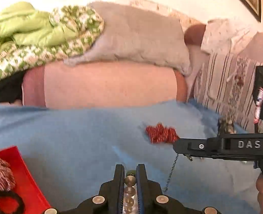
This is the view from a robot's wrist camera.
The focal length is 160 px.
If I'm looking through this camera, how far away is the pink bolster at (106, 86)?
A) 14.5 cm
B) 132.4 cm
C) 30.3 cm
D) 63.3 cm
D

Depth of the striped sofa cover at (233, 81) from the viewer?
A) 32.0 cm
B) 118.3 cm
C) 16.6 cm
D) 61.5 cm
D

How far from pixel (55, 179) is the grey pillow at (139, 35)?
A) 113.2 cm
B) 68.3 cm
B

the camera and pixel (39, 112) less than 20 cm apart?
A) No
B) Yes
A

Pixel (55, 179) — depth?
A) 93.5 cm
B) 47.4 cm
C) 24.0 cm
D) 12.2 cm
C

Depth check: is pixel (144, 112) in front of pixel (197, 91) from the camera's point of view?
A) Yes
B) No
A

Pixel (32, 51) or the grey pillow at (139, 35), which one's closer?
A) pixel (32, 51)
B) the grey pillow at (139, 35)
A

